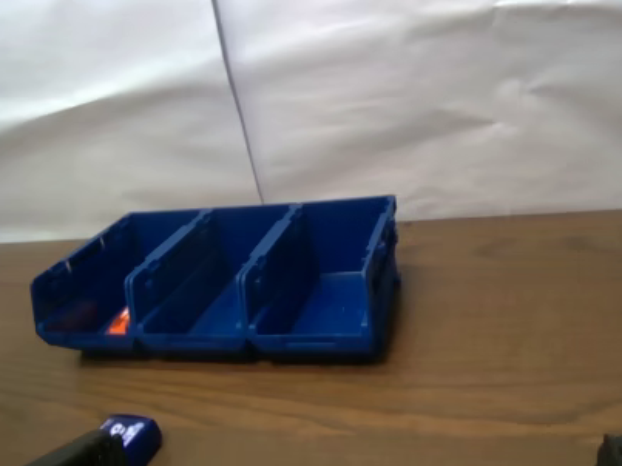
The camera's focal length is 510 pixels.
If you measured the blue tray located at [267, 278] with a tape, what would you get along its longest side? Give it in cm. 31.6
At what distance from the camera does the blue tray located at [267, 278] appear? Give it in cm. 41.4
